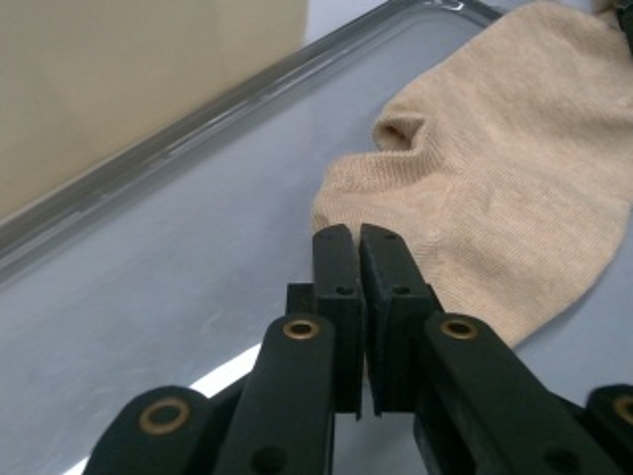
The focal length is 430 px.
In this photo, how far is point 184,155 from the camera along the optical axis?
16.0cm

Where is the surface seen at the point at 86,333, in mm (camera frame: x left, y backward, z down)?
(69, -126, 29)

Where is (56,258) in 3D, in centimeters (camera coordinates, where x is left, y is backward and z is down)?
(8.5, -13.8, 0.7)

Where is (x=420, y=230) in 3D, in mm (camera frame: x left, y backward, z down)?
(-29, -120, -2)

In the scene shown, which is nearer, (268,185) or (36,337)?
(36,337)

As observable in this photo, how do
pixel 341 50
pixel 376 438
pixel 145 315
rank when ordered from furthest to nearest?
pixel 341 50
pixel 145 315
pixel 376 438

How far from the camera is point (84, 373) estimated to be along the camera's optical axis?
0.394 feet

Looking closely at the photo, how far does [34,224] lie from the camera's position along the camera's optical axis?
0.141 meters

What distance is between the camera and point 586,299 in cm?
13.0

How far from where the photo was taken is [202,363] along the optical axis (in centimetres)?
12.2

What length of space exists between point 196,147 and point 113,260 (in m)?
0.052

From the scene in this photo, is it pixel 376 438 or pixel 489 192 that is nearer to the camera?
pixel 376 438

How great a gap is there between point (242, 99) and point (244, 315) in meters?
0.090

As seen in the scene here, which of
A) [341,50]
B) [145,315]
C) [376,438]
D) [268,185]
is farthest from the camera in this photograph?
[341,50]

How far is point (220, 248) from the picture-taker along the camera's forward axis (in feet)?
0.462

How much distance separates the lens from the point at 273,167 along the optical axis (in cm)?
15.7

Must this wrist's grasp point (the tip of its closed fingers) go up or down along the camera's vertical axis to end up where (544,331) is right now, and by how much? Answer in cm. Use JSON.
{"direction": "down", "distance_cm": 1.9}

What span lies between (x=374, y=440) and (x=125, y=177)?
0.119m

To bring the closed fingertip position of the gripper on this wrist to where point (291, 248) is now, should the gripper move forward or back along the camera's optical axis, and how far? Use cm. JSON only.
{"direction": "forward", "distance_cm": 2.7}

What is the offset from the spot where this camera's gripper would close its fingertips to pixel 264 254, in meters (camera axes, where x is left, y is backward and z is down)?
(0.025, -0.026, -0.002)

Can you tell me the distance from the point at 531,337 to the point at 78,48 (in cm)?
15.1

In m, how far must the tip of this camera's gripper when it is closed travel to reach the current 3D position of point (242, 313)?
0.037

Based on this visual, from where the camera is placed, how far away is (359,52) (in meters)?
0.190

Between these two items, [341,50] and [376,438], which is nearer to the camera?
[376,438]

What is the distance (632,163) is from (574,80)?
0.118ft

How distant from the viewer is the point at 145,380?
0.119 metres

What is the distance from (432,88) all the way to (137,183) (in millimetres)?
111
